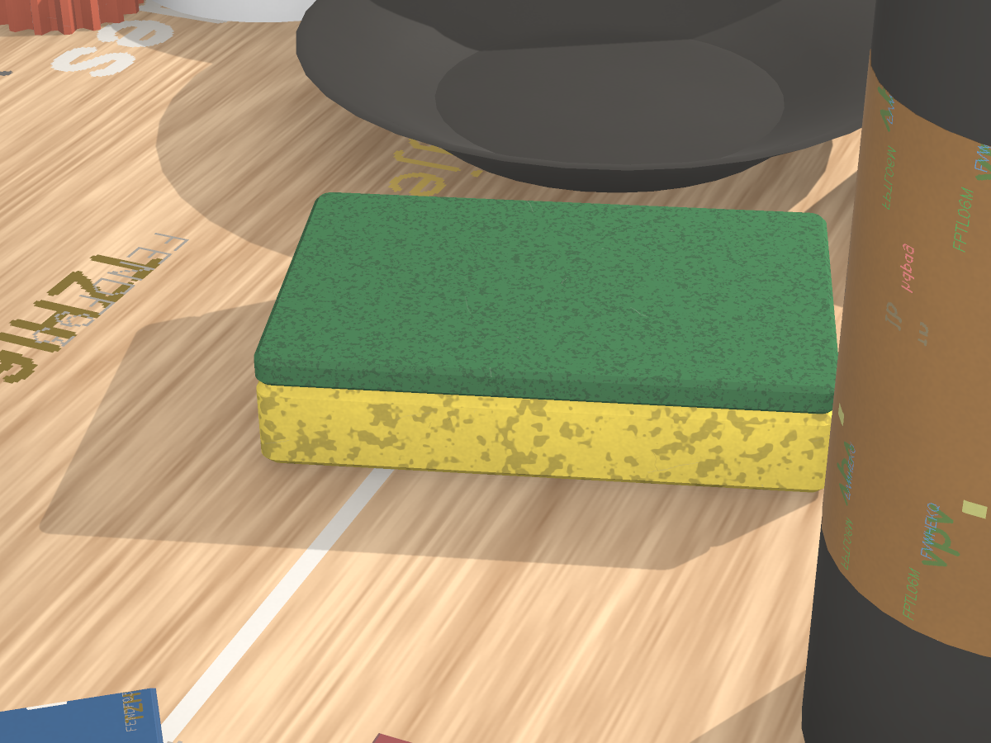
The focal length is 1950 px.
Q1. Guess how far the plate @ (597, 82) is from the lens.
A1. 0.525 m

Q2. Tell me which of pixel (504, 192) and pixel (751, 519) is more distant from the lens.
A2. Pixel (504, 192)

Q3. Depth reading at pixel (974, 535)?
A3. 0.261 m

